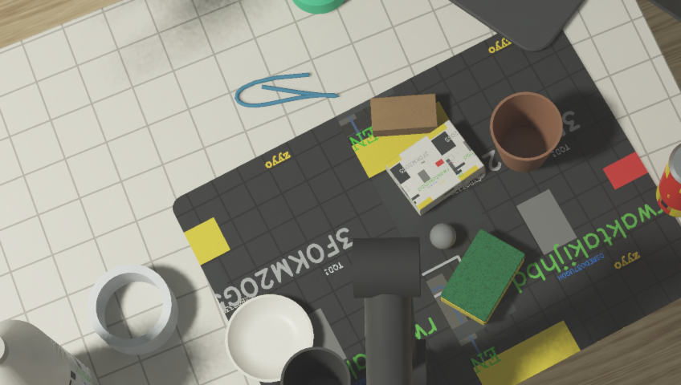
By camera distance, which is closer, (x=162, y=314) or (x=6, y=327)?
(x=6, y=327)

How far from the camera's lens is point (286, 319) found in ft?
6.36

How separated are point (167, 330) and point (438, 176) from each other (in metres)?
0.35

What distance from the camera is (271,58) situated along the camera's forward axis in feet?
6.66

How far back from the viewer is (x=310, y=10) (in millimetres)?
2027

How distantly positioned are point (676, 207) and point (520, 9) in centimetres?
30.5

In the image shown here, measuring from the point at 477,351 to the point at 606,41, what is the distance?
0.40 metres

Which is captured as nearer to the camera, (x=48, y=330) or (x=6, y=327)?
(x=6, y=327)

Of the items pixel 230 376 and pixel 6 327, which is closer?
pixel 6 327

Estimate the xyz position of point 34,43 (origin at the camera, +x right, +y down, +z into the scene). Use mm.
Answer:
(-369, -180, 2058)

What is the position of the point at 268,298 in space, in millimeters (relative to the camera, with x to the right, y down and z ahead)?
(-81, 120, 1933)

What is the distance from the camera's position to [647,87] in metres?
1.99

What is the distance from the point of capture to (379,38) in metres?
2.03

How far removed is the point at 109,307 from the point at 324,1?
437 mm

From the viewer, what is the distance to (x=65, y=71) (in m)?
2.04

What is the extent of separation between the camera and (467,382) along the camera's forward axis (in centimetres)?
190.9

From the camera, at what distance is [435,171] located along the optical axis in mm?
1949

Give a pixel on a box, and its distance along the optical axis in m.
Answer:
(403, 115), 1.972 m
